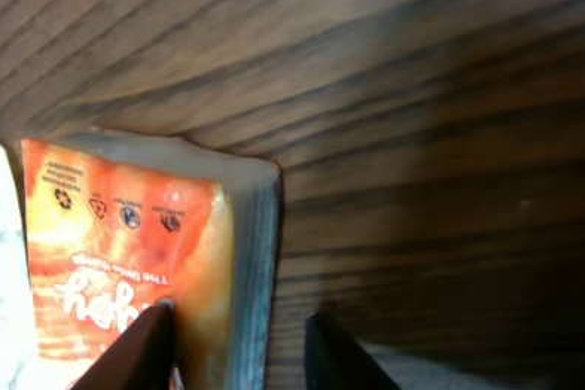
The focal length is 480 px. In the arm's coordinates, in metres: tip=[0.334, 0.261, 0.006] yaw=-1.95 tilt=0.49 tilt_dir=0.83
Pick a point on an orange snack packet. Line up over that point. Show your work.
Orange snack packet: pixel (130, 225)
Where the gripper would land: (241, 334)
Gap right in the image ≈ -0.025 m
Gap up in the image ≈ 0.018 m
Image right, in the arm's axes = (cos(yaw), sin(yaw)) = (cos(-1.95), sin(-1.95)) = (-0.370, -0.929)
Image up, in the arm's axes = (-sin(yaw), cos(yaw)) = (0.929, -0.370)
Move = gap right * image right + gap up * image up = -0.025 * (-0.370, -0.929) + 0.018 * (0.929, -0.370) = (0.026, 0.017) m
Target = tip + move = (0.334, 0.261) + (0.026, 0.017) = (0.360, 0.278) m
Distance to move = sqrt(0.026^2 + 0.017^2) = 0.031 m
Already lined up (within 0.02 m)? 0.031 >= 0.02, so no
